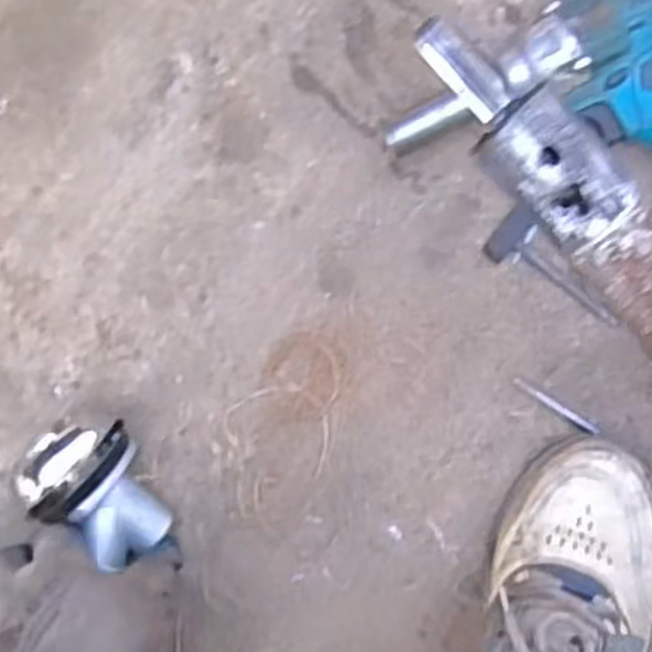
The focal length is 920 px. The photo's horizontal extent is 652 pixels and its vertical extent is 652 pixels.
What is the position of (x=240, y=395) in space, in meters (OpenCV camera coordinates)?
(-0.054, 0.045, 0.609)

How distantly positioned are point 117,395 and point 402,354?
186mm

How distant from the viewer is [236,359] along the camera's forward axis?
61.1 centimetres

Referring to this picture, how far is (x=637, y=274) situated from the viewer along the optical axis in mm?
218

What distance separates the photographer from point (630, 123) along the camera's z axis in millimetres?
544

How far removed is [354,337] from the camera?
23.59 inches

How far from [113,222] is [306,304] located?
0.441 feet

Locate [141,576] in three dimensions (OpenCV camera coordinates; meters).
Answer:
(-0.104, 0.144, 0.545)

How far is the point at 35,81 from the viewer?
0.622 m

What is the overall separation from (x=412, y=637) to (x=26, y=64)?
1.444ft

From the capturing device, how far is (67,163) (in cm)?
62.2

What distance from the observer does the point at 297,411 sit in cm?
60.0

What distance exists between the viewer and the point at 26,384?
622 mm

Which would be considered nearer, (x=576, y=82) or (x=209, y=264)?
(x=576, y=82)

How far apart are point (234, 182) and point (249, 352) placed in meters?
0.110

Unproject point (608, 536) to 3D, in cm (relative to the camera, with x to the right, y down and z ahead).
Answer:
(16.3, 12.2, 51.7)

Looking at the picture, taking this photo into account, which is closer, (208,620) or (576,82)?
(576,82)

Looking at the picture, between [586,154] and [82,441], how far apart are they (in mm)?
420

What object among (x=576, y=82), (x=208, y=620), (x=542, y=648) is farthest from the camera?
(x=208, y=620)

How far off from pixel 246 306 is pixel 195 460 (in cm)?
10.4

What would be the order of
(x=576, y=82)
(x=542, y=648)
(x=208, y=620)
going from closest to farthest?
(x=542, y=648)
(x=576, y=82)
(x=208, y=620)

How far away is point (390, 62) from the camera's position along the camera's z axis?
0.611 meters

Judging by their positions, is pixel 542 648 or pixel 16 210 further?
pixel 16 210
